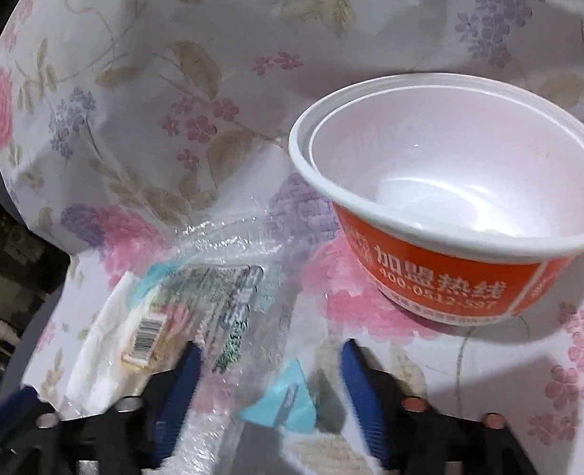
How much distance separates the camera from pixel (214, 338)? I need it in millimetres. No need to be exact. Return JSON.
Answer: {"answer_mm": 139}
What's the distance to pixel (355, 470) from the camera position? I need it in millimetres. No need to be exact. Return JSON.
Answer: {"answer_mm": 84}
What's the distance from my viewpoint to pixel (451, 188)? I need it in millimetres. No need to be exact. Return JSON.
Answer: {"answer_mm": 165}
